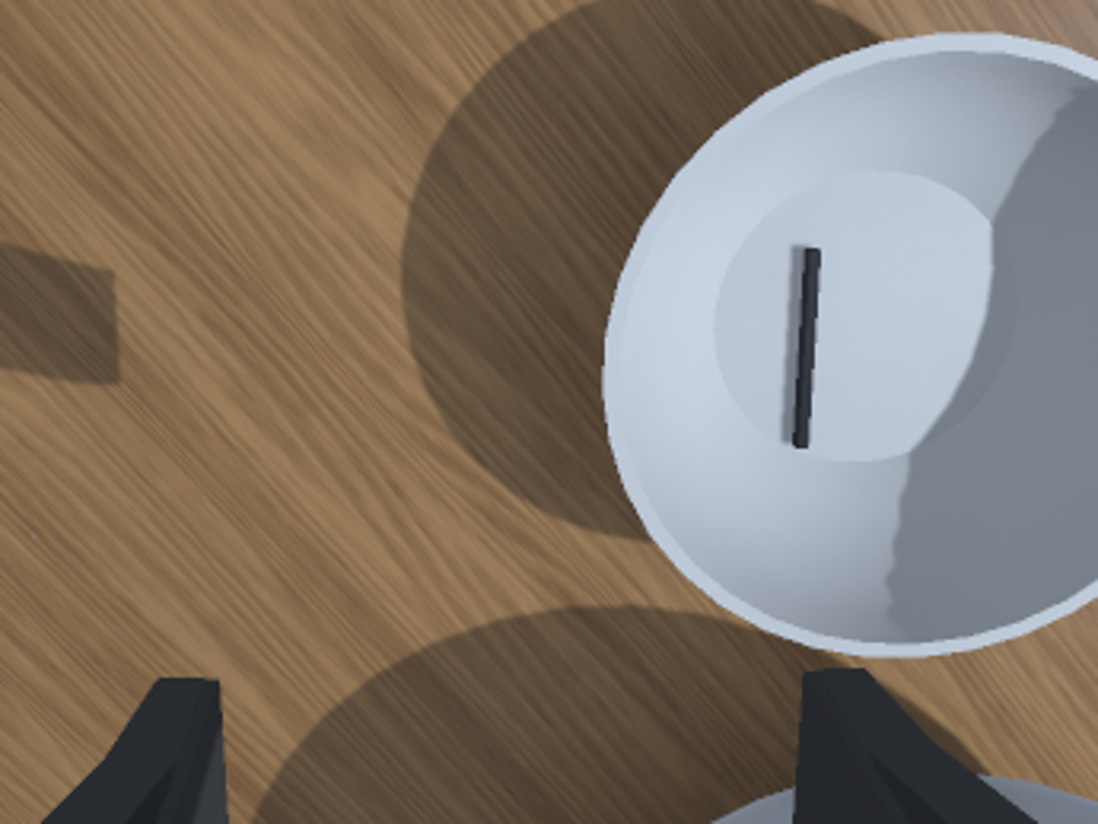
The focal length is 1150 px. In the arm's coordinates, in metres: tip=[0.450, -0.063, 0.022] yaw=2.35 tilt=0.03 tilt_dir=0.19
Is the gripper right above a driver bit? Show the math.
Driver bit: pixel (806, 348)
Spot straight below the gripper: (483, 434)
Error right in the picture ≈ 0.068 m
Error up in the picture ≈ 0.022 m
Picture right, in the arm's axes = (cos(yaw), sin(yaw)) = (cos(2.35), sin(2.35)) = (-0.703, 0.711)
Picture up, in the arm's axes = (-sin(yaw), cos(yaw)) = (-0.711, -0.703)
Move = error right × picture right + error up × picture up = 0.068 × (-0.703, 0.711) + 0.022 × (-0.711, -0.703) = (-0.063, 0.033) m
New position = tip + move = (0.450, -0.063) + (-0.063, 0.033) = (0.387, -0.030) m
Distance to move = √((-0.063)² + 0.033²) = 0.071 m
Lined up (within 0.02 m)? 0.071 ≥ 0.02, so no
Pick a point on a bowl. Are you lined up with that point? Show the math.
Bowl: pixel (950, 345)
Spot straight below the gripper: (483, 434)
Error right in the picture ≈ 0.099 m
Error up in the picture ≈ 0.020 m
Picture right, in the arm's axes = (cos(yaw), sin(yaw)) = (cos(2.35), sin(2.35)) = (-0.703, 0.711)
Picture up, in the arm's axes = (-sin(yaw), cos(yaw)) = (-0.711, -0.703)
Move = error right × picture right + error up × picture up = 0.099 × (-0.703, 0.711) + 0.020 × (-0.711, -0.703) = (-0.084, 0.056) m
New position = tip + move = (0.450, -0.063) + (-0.084, 0.056) = (0.366, -0.007) m
Distance to move = √((-0.084)² + 0.056²) = 0.101 m
Lined up (within 0.02 m)? 0.101 ≥ 0.02, so no
